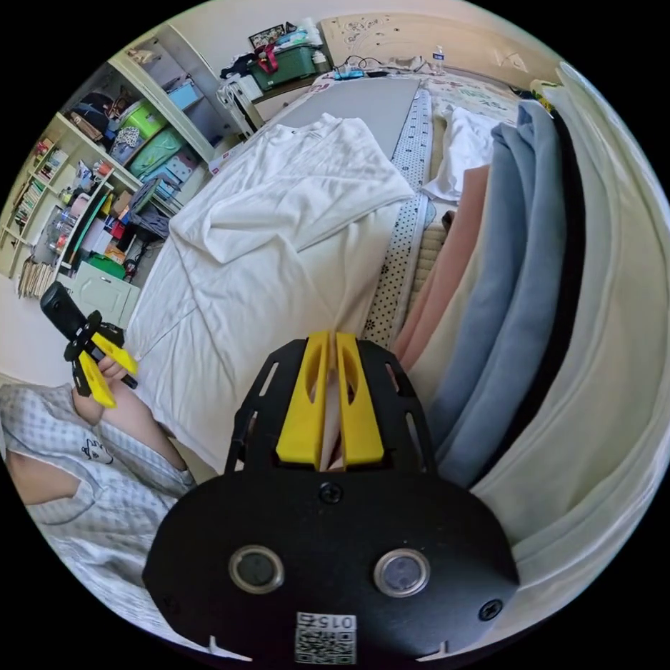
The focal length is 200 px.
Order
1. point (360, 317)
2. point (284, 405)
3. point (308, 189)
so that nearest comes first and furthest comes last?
point (284, 405), point (360, 317), point (308, 189)

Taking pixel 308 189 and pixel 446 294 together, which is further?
pixel 308 189

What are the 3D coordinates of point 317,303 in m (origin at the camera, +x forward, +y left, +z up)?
(0.218, 0.019, 0.034)

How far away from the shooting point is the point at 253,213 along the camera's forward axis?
29.7cm

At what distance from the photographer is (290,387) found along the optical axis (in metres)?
0.08

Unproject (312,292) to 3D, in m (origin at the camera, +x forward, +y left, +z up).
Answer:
(0.224, 0.025, 0.048)

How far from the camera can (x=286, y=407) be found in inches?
2.91

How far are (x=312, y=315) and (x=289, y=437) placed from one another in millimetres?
162

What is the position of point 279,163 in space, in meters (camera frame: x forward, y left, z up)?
(0.342, 0.121, 0.373)

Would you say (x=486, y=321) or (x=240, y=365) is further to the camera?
(x=240, y=365)

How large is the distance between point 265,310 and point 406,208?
23.8 cm

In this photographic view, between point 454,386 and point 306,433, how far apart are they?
0.271 ft

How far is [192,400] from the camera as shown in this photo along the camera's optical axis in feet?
0.78

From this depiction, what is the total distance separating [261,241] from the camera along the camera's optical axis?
27.1cm

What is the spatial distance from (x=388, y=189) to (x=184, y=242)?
42.9 centimetres

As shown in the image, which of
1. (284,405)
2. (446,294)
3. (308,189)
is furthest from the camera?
(308,189)

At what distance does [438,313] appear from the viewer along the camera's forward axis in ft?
0.46

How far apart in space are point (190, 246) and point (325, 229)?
0.31 metres

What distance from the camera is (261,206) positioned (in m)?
0.30

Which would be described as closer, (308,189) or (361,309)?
(361,309)

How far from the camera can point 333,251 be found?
23.2cm

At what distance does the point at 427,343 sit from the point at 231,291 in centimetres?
25.5

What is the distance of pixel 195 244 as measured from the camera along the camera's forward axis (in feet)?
1.08
